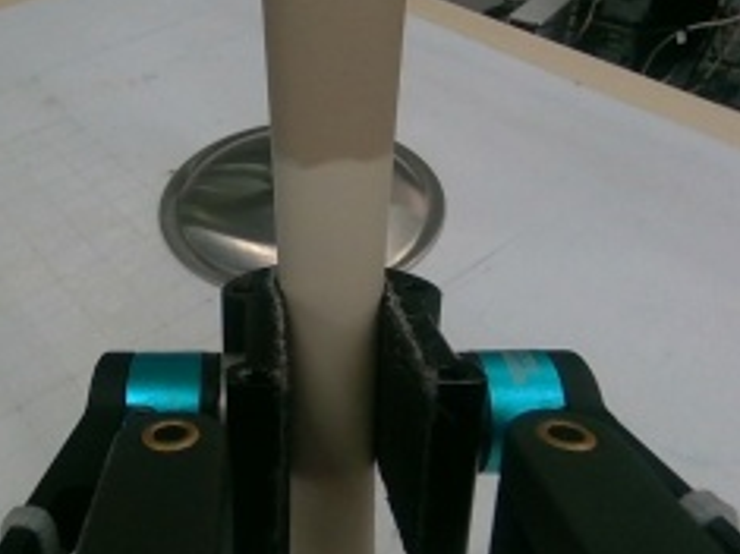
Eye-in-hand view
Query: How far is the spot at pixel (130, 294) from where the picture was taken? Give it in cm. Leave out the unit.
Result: 30.7
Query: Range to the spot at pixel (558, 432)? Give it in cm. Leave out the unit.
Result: 7.2
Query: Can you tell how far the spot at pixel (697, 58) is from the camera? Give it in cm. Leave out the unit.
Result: 167.0
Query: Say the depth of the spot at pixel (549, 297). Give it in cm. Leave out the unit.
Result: 32.0
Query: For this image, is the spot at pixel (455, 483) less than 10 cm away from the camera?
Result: Yes
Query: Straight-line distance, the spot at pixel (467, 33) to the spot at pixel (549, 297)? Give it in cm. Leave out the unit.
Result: 26.6
